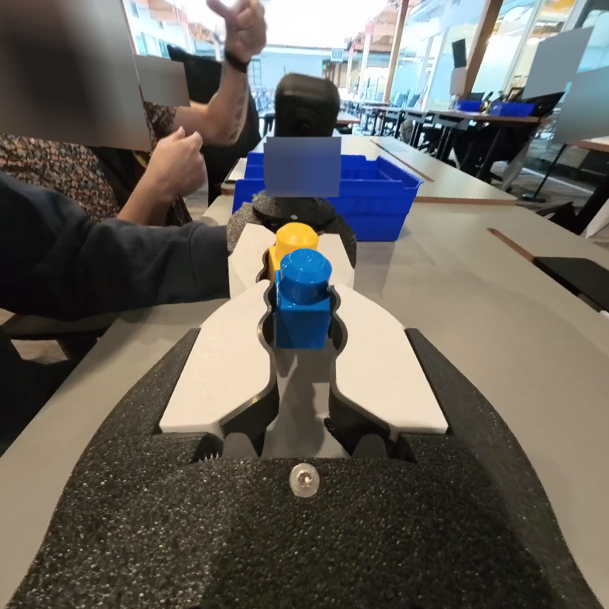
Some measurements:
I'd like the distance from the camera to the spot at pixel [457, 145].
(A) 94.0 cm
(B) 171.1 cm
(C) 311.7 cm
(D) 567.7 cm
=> (C)
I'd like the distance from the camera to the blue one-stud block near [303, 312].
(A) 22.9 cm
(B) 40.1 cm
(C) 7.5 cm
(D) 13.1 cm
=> (D)
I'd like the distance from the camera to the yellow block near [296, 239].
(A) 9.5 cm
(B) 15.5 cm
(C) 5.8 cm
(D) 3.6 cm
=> (B)
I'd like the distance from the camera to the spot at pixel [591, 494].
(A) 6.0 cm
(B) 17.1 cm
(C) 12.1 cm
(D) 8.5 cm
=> (B)
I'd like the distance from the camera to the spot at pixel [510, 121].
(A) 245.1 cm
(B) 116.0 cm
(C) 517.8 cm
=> (A)
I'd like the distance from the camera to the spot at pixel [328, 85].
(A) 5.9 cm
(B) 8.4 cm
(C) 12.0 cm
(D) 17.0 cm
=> (D)
